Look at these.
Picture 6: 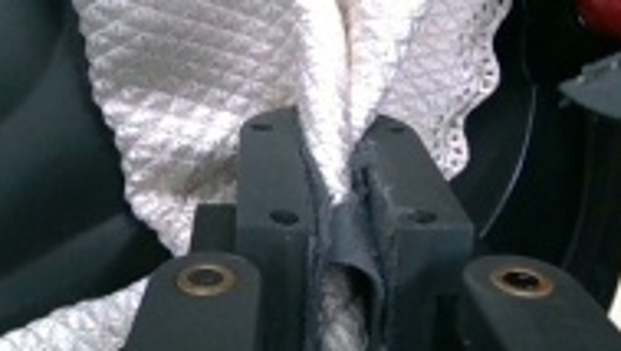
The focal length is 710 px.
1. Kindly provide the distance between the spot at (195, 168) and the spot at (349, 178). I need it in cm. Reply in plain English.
I'd say 3.3 cm.
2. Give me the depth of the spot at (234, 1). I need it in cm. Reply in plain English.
Roughly 10.2 cm from the viewpoint.
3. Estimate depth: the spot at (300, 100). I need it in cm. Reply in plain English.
Roughly 10.2 cm from the viewpoint.
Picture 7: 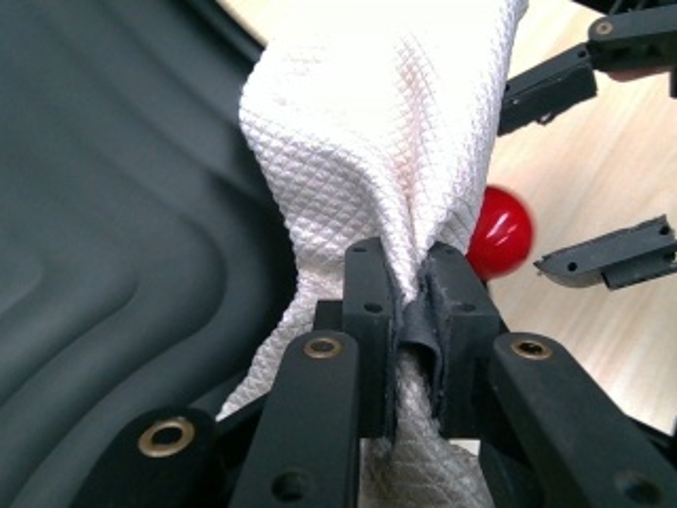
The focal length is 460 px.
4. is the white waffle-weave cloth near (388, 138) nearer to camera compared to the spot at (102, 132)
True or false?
True
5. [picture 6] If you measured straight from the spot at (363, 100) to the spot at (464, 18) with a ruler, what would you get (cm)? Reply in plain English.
roughly 2.3 cm
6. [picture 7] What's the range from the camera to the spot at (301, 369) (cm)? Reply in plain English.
6.7 cm, roughly.
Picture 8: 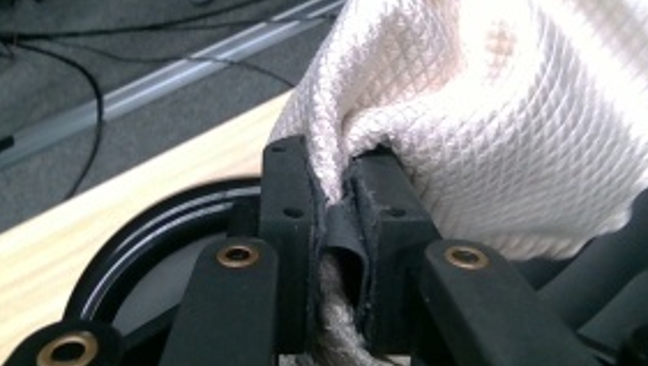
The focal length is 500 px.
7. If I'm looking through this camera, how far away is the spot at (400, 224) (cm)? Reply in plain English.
7.9 cm, roughly.
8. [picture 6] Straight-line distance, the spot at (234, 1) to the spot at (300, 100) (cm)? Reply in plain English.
That's roughly 1.7 cm.
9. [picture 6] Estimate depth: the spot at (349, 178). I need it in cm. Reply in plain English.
The depth is 9.8 cm.
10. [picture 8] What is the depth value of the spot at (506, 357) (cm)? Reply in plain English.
Depth: 5.6 cm.
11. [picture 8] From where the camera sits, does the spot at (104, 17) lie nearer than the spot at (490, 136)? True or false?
False
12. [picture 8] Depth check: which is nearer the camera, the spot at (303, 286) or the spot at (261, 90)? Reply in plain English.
The nearer one is the spot at (303, 286).
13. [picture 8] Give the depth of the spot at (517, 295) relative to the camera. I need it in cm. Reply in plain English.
6.6 cm, roughly.
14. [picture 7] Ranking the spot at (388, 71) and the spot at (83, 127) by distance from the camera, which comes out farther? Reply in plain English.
The spot at (83, 127) is the farther one.
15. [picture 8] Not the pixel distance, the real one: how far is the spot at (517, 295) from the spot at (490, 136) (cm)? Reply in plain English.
Looks like 4.3 cm.
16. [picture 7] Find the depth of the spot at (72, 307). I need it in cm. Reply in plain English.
It's roughly 16.0 cm from the lens.
